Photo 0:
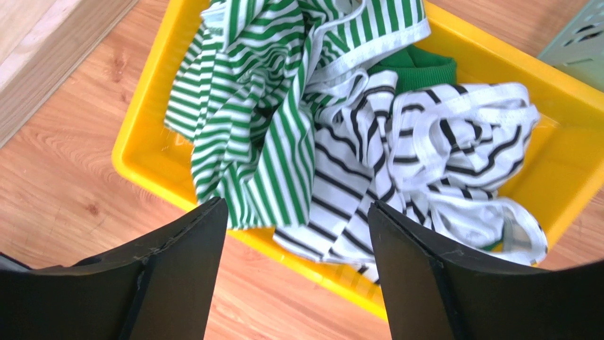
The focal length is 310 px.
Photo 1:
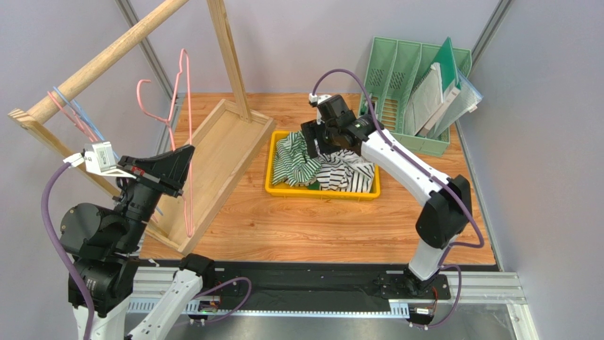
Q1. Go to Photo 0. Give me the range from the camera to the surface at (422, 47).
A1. around 26.3 centimetres

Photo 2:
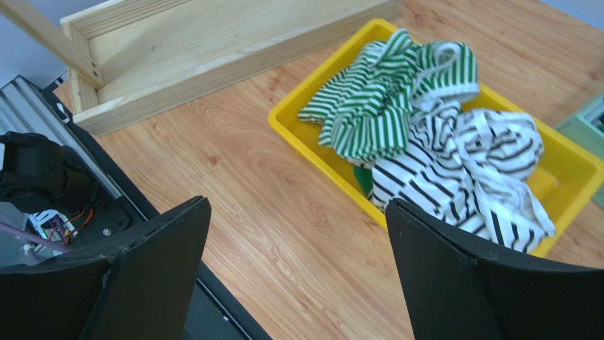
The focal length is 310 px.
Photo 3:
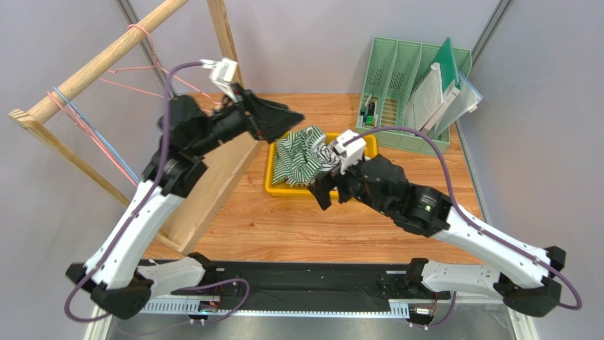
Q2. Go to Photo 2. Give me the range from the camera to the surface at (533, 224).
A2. around 33.7 centimetres

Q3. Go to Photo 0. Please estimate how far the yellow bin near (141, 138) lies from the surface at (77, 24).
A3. around 12.5 centimetres

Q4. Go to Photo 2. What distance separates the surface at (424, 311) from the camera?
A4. around 10.3 centimetres

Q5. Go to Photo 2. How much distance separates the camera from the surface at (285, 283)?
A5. around 42.0 centimetres

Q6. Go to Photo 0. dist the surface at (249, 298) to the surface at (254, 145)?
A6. around 22.7 centimetres

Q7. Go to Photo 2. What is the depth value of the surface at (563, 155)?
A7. around 39.2 centimetres

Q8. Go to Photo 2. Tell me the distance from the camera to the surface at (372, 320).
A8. around 39.4 centimetres

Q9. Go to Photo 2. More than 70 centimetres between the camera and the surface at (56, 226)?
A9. no

